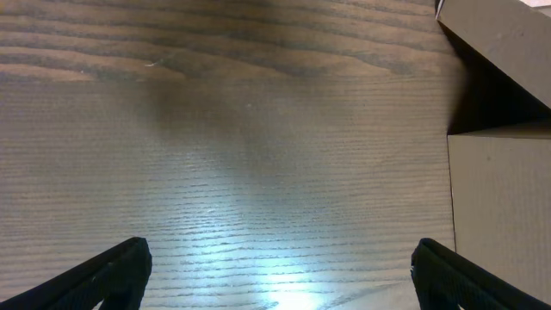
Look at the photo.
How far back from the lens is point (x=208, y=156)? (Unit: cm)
21.0 cm.

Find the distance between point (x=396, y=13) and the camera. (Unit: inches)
8.8 in.

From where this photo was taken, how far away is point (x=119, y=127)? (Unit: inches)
7.8 in.

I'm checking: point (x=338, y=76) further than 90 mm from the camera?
Yes.

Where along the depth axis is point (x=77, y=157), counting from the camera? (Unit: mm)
195 mm.

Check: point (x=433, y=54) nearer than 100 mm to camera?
No.

